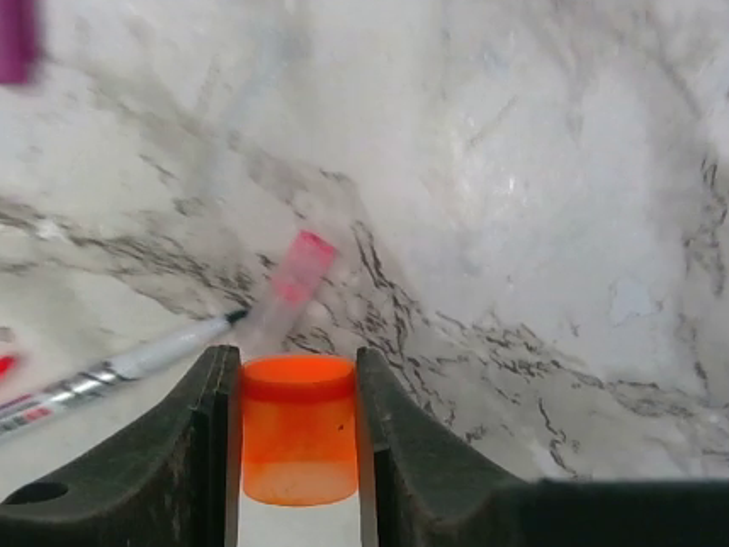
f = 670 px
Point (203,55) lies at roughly 18.9 centimetres from the camera.
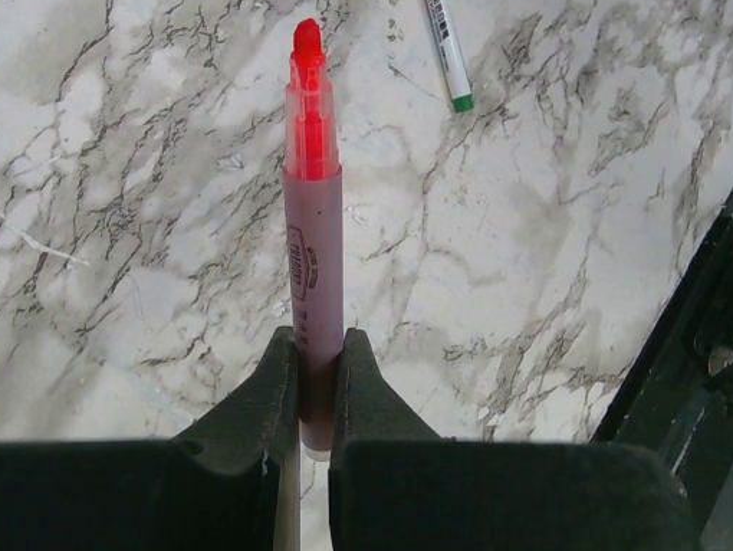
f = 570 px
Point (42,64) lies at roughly 21.0 centimetres from the camera.
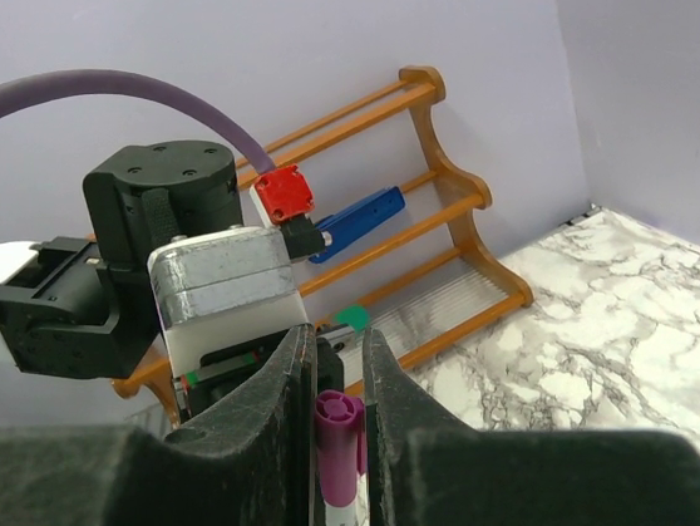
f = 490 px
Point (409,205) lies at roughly 71.0 centimetres from the camera.
